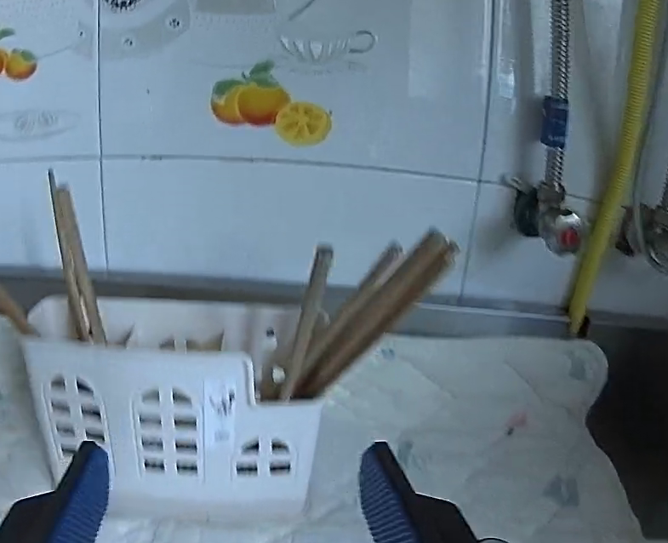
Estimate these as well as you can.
What distance separates pixel (x=294, y=411) from the camera? Use metres.
0.311
What distance separates pixel (x=356, y=214) from the camera? Use metres.
0.451
What distance separates pixel (x=577, y=16) from the camera? Use metres.
0.390
What distance separates pixel (x=80, y=371) from the camera? Use metres.
0.281
What distance separates pixel (x=238, y=455) from the camera? Use metres.
0.315
